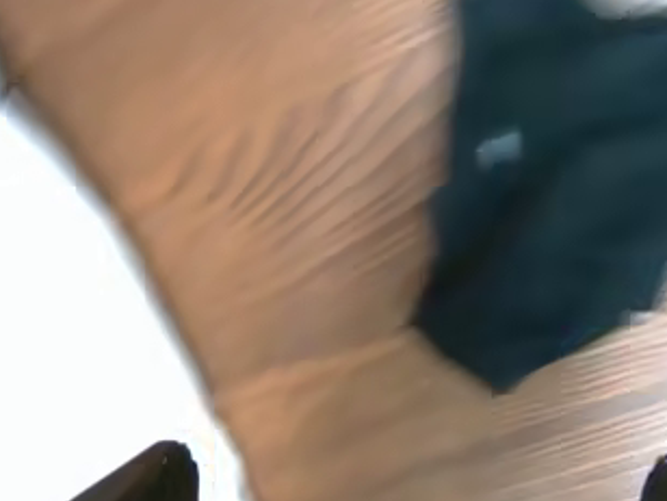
which one closer to camera, the spot at pixel x=390, y=265 or the spot at pixel x=629, y=137? the spot at pixel x=629, y=137
Depth check: is the shorts @ x=596, y=165 in front of the spot at pixel x=247, y=447 from the camera's point of view? yes
Depth order question: does the spot at pixel x=557, y=163 come after the spot at pixel x=33, y=96 going away from the camera? no
i need the depth for the spot at pixel x=382, y=222
Use cm. 35.4 centimetres
For the log: distance between the shorts @ x=596, y=165 and the spot at pixel x=629, y=137? Use cm. 1.9 centimetres
